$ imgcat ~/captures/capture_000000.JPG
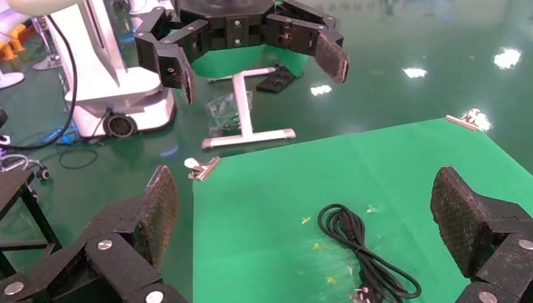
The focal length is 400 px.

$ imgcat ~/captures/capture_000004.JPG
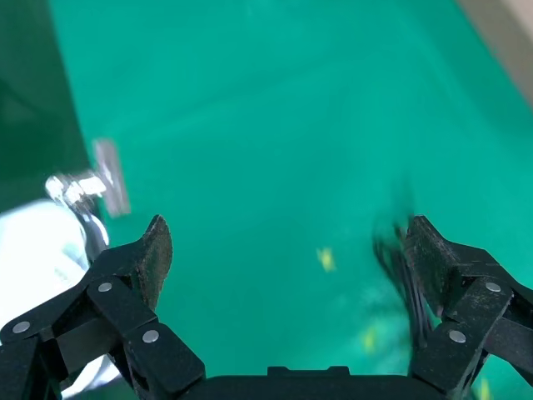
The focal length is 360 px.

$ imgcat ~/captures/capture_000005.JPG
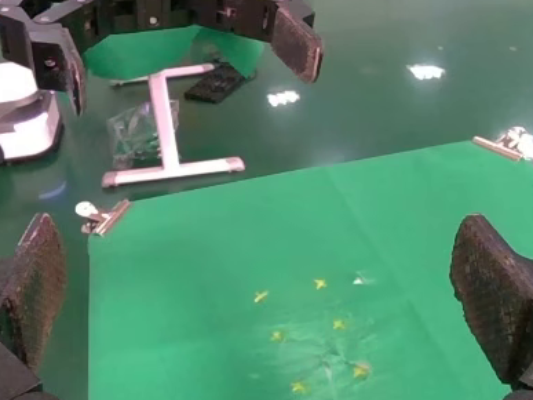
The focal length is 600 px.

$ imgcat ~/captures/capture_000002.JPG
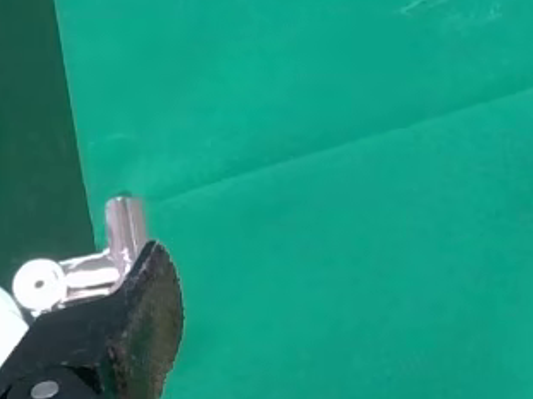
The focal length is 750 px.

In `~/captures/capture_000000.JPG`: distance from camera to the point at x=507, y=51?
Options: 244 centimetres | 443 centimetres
244 centimetres
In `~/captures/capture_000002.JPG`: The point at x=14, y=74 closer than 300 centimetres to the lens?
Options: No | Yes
Yes
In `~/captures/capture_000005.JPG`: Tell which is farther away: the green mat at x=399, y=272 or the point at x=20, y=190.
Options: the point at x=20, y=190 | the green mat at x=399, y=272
the point at x=20, y=190
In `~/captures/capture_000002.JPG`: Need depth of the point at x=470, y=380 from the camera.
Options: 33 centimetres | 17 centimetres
33 centimetres
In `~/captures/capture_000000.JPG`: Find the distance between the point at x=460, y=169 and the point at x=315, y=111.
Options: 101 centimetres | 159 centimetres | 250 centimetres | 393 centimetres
159 centimetres
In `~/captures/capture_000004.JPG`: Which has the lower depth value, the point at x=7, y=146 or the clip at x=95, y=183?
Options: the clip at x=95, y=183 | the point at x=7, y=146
the clip at x=95, y=183
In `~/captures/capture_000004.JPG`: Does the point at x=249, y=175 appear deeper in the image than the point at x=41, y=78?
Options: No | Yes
No
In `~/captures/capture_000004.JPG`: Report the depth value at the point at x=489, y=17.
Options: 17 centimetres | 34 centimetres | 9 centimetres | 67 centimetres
34 centimetres
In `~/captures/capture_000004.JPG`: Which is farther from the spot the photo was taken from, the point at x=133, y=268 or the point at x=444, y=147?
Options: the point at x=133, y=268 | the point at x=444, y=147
the point at x=444, y=147
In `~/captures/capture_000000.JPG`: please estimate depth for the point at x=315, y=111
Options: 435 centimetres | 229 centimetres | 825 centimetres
229 centimetres
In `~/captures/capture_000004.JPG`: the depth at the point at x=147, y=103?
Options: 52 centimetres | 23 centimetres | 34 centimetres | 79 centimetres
34 centimetres
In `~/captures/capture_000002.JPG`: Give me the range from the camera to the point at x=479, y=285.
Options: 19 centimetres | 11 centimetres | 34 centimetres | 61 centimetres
34 centimetres
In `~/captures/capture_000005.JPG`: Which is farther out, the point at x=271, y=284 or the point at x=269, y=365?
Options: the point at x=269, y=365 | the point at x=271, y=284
the point at x=271, y=284
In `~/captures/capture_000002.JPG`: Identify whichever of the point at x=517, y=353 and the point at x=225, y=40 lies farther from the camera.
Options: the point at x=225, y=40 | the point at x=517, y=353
the point at x=225, y=40
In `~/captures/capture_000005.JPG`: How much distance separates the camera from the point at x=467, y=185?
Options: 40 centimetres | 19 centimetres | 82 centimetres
82 centimetres
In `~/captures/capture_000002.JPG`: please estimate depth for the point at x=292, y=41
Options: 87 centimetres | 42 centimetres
42 centimetres
